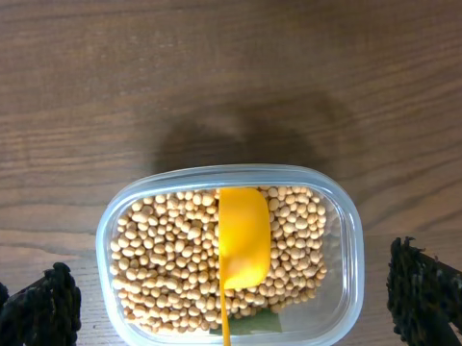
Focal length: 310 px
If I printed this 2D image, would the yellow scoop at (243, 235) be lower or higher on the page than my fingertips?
higher
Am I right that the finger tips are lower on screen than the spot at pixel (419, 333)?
no
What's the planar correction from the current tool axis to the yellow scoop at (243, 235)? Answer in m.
right 0.013 m, down 0.046 m
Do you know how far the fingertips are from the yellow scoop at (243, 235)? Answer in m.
roughly 0.101 m
